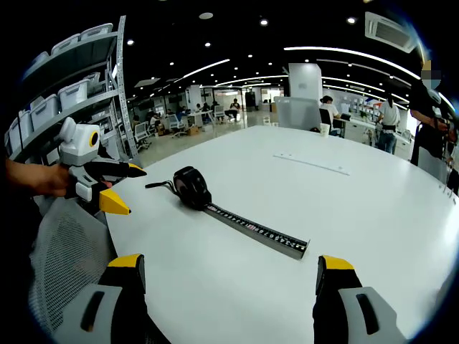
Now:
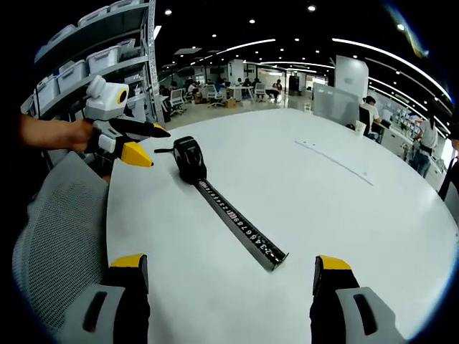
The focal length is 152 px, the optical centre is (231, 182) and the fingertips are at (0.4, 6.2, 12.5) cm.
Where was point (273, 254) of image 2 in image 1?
[298, 245]
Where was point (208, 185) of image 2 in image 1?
[217, 208]
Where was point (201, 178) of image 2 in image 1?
[208, 203]
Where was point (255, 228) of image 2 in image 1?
[275, 231]
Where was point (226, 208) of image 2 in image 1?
[244, 223]
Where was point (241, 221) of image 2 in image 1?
[261, 230]
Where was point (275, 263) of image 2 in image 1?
[302, 251]
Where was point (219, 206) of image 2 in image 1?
[236, 223]
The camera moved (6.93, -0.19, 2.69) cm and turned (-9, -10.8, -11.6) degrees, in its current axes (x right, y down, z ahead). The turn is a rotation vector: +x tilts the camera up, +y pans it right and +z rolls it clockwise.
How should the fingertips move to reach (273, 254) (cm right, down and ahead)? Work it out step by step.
Same point in image 1: (298, 245)
Lens distortion: too large to triangulate
Estimated depth ≈ 17.0 cm
Right of the camera ≈ 5.3 cm
Down from the camera ≈ 8.9 cm
Offset = (right, down, depth) - fingertips = (5.3, 8.9, 17.0) - (0.4, 6.2, 12.5) = (4.9, 2.7, 4.5) cm
Would closing now pinch that exact spot? no
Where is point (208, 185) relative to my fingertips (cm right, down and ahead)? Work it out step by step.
Same point in image 1: (217, 208)
Lens distortion: small
With the camera's turn undone = (217, 208) rotated by (9, 10.8, 11.6) degrees = (243, 184)
Shift in x = 243 - 208 = 35 px
Pixels from centre = 243 - 231 = 12 px
Depth = (focal length · move right - pixels from centre · move ahead) / shift = (152 · 6.93 - 12 · 2.69) / 35 = (1053.36 - 32.28) / 35 = 1021.08 / 35 = 29.2 cm
Right of the camera = (x - centre x) · depth / focal length = (208 - 231) · 29.2 / 152 = -4.4 cm
Down from the camera = (y - centre y) · depth / focal length = (185 - 182) · 29.2 / 152 = 0.6 cm
Offset = (right, down, depth) - fingertips = (-4.4, 0.6, 29.2) - (0.4, 6.2, 12.5) = (-4.8, -5.6, 16.7) cm
Would closing now pinch that exact spot? no
